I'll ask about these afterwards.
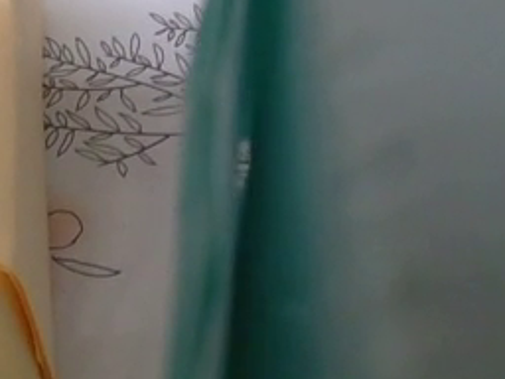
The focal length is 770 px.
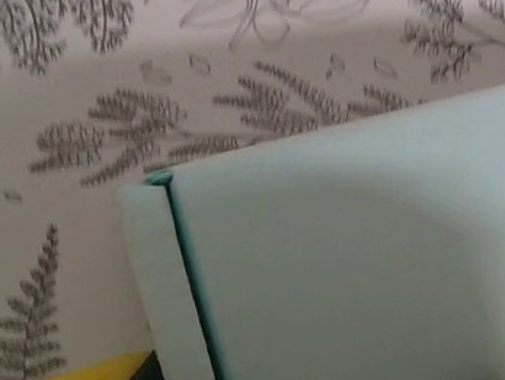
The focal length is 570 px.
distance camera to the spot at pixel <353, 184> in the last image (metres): 0.09
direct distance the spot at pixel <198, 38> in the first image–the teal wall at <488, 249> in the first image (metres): 0.08
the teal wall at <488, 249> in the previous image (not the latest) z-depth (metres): 0.11
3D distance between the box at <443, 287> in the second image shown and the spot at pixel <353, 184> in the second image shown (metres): 0.02
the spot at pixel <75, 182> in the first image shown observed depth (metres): 0.14
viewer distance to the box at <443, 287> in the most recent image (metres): 0.09
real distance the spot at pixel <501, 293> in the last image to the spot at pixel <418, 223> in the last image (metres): 0.02
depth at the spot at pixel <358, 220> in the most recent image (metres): 0.09
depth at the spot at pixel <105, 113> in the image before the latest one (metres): 0.15
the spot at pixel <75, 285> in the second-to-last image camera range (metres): 0.13
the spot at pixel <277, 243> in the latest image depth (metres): 0.09
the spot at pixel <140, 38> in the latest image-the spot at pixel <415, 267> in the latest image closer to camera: spot at pixel <415, 267> in the latest image
